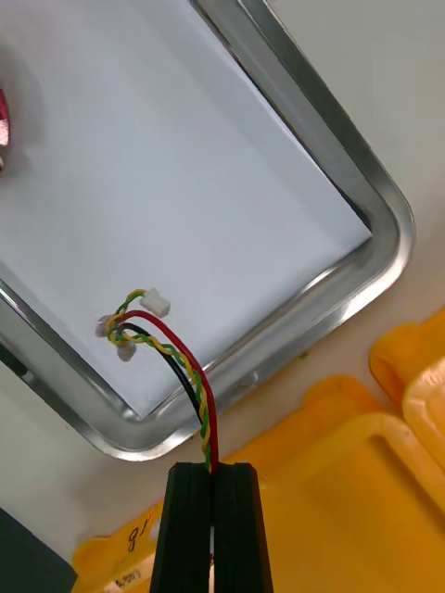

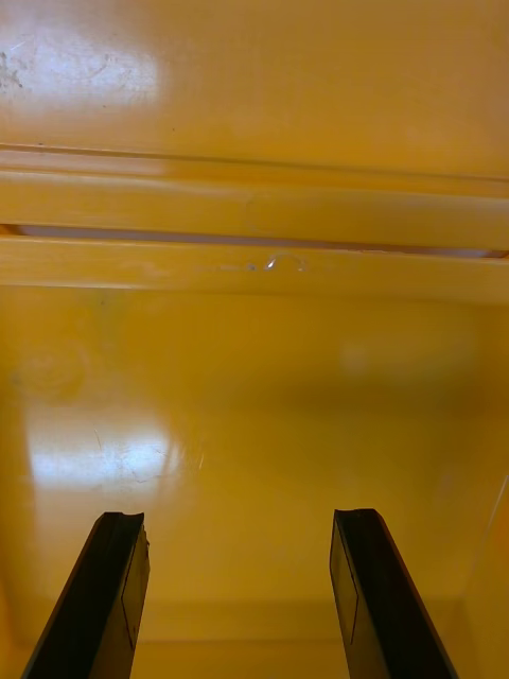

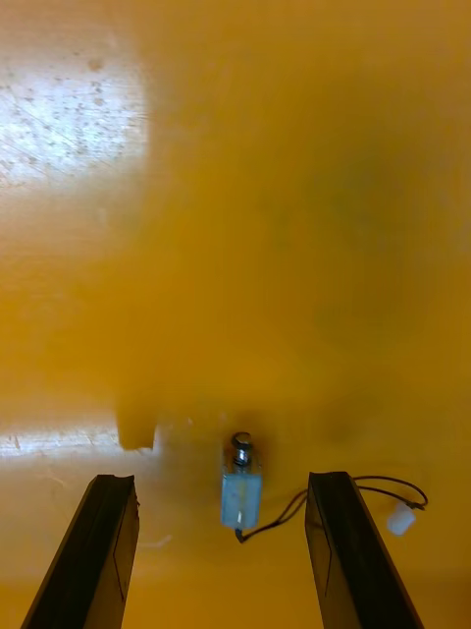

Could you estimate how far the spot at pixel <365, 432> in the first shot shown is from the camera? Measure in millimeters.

Roughly 211 millimeters from the viewpoint.

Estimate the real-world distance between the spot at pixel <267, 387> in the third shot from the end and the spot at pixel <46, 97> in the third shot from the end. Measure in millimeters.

Looks like 247 millimeters.

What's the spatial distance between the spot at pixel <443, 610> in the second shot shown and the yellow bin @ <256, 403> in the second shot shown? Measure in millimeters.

214 millimeters or so.

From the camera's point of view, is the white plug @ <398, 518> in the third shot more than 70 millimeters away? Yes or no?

Yes.

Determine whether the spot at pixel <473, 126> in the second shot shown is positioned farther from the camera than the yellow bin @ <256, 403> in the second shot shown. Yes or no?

No.

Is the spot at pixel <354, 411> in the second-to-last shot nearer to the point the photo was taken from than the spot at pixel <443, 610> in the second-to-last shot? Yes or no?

Yes.

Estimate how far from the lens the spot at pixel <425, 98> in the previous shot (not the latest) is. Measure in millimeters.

Close to 164 millimeters.

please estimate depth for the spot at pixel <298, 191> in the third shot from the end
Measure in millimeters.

The depth is 237 millimeters.

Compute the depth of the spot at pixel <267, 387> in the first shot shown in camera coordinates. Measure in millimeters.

Estimated at 278 millimeters.

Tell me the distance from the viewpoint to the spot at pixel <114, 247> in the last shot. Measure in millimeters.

94 millimeters, roughly.

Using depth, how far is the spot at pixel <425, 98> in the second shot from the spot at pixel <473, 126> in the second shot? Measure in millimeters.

24 millimeters or so.

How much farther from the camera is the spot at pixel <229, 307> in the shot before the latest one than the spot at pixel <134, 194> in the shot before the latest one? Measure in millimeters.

The spot at pixel <229, 307> in the shot before the latest one is 78 millimeters farther back.

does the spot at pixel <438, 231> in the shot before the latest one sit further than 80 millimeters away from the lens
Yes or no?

Yes.

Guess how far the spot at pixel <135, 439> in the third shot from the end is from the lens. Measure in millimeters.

Roughly 259 millimeters from the viewpoint.

